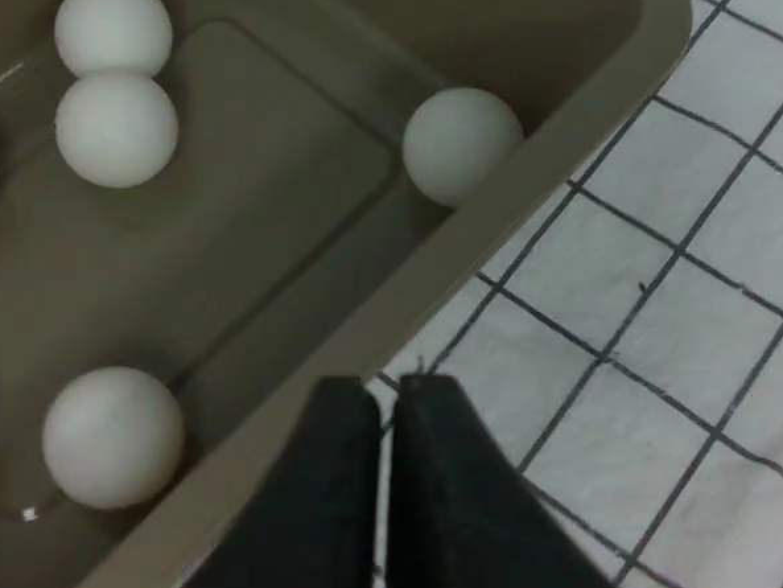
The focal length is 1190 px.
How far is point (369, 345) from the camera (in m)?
0.282
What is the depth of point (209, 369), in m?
0.375
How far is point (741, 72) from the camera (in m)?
0.430
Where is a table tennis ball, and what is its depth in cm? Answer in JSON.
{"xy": [114, 439], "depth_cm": 32.7}
